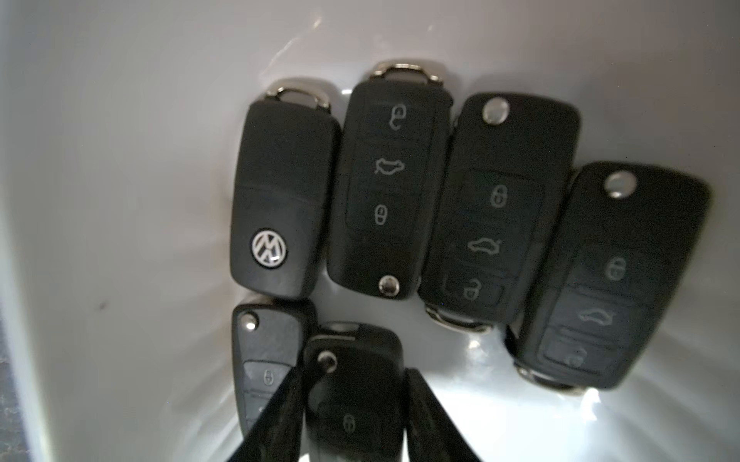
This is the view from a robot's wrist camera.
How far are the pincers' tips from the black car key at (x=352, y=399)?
It's 12 mm.
